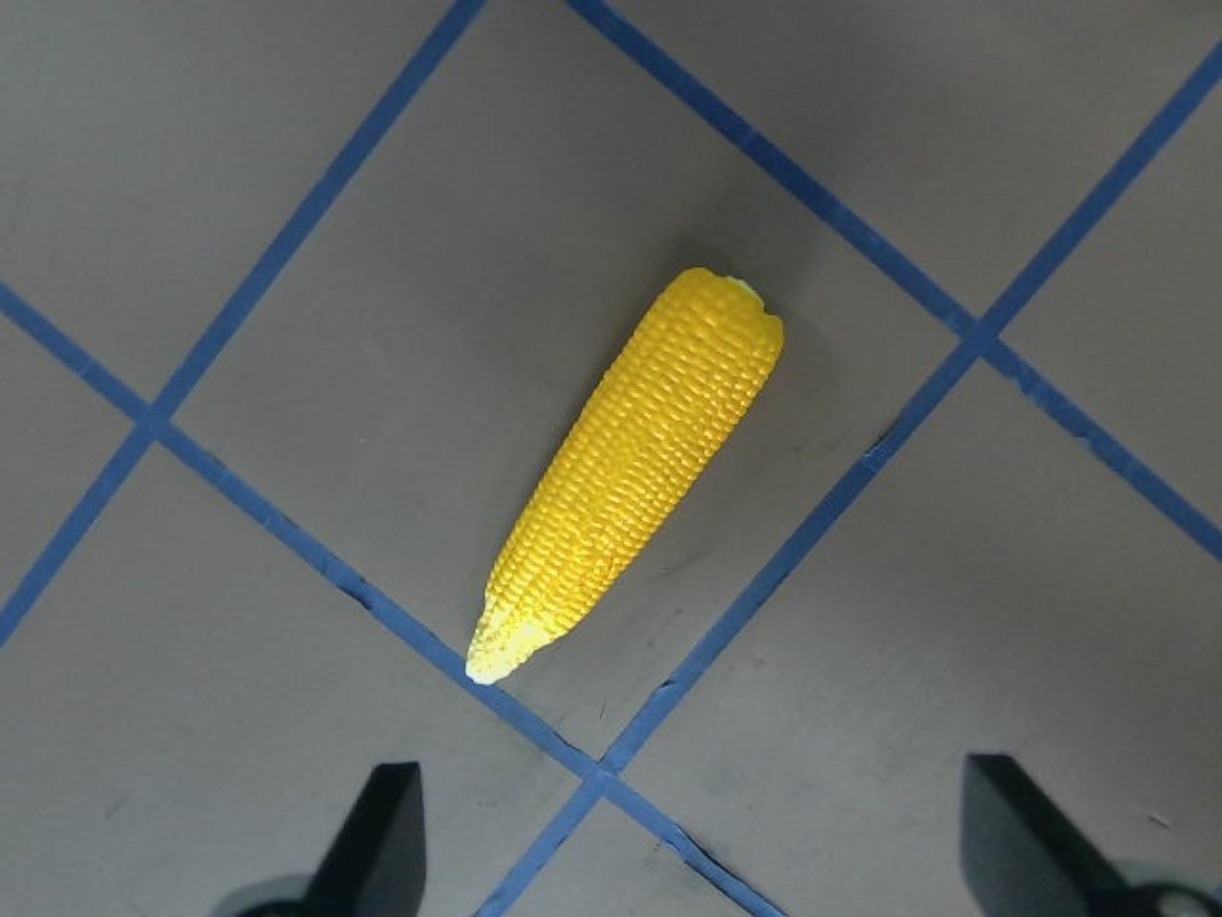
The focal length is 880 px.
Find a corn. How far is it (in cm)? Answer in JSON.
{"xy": [701, 352], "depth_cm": 31.1}
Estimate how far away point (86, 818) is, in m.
0.385
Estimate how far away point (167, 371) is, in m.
0.363
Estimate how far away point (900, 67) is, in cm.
34.0
